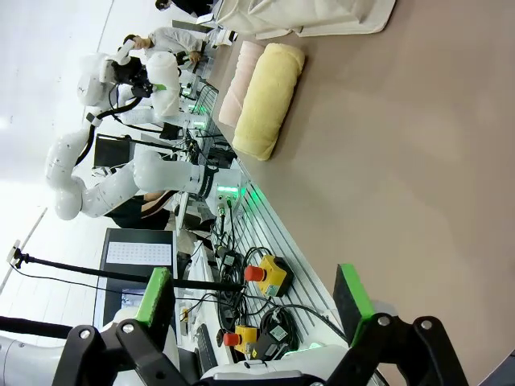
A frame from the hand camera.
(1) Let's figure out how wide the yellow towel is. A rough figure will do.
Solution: 8 cm
